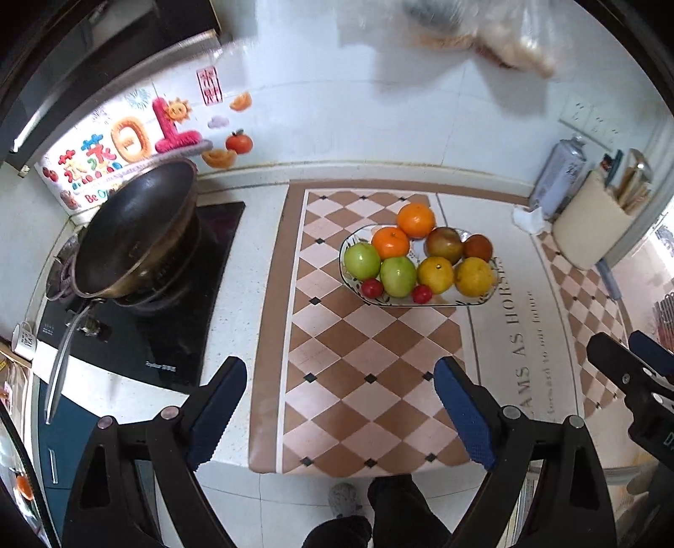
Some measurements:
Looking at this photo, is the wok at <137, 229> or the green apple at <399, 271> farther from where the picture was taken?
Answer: the wok
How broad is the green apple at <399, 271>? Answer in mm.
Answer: 53 mm
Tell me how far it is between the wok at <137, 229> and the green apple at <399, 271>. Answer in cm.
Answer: 51.9 cm
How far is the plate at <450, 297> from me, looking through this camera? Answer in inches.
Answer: 15.1 in
